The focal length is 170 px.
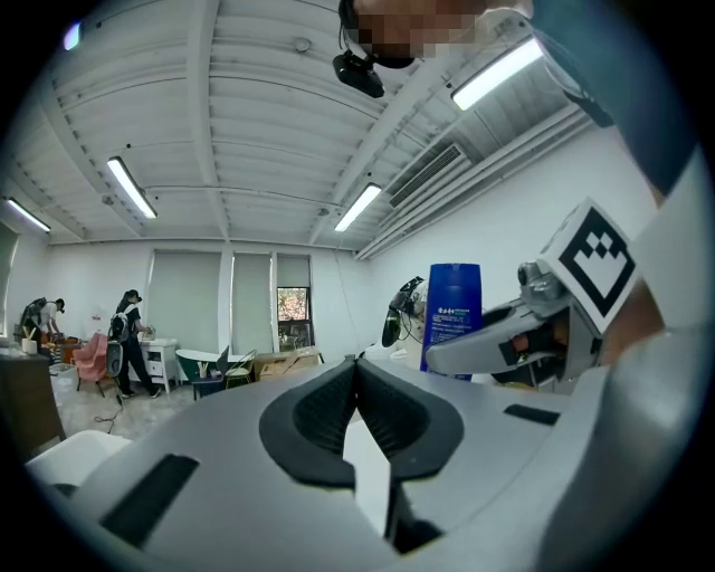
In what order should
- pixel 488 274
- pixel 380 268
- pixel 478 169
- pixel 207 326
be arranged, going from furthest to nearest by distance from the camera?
pixel 380 268, pixel 207 326, pixel 488 274, pixel 478 169

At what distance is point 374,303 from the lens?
4.123 m

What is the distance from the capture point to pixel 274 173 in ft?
5.732

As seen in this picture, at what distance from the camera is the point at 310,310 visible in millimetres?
3503

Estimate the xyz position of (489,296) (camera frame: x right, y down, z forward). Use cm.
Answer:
(175.5, 19.5, 184.7)

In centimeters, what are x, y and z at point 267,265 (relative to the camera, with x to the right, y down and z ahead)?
(-183.6, -34.3, 322.9)

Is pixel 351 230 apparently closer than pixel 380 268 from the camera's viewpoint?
Yes

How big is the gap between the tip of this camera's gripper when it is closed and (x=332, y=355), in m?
3.618

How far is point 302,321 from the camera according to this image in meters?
3.419

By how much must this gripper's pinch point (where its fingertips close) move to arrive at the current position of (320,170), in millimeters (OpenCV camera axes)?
(-455, -1445, 1726)

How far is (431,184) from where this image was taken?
6.506ft

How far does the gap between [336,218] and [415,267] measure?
1725mm

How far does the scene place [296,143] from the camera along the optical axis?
1.411 metres

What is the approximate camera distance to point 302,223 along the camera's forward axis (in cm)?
298.6

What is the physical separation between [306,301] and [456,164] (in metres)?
3.525

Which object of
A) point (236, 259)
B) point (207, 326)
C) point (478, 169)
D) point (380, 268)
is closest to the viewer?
point (478, 169)

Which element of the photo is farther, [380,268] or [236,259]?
[380,268]

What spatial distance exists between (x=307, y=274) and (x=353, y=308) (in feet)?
4.338

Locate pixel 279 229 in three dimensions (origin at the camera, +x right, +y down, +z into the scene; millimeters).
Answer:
(-1495, -1028, 3042)

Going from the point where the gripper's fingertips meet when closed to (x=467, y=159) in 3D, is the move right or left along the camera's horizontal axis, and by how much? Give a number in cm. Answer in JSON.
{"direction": "right", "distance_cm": 127.5}

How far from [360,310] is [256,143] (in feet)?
11.732

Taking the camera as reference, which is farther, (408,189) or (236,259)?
(236,259)

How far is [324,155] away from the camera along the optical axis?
163.8 centimetres

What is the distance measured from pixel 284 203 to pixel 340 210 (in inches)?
36.63

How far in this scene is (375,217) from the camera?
3.050 metres

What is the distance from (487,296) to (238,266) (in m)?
4.251

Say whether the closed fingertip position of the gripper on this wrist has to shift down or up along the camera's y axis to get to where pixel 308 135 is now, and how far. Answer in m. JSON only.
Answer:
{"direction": "up", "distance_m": 1.546}
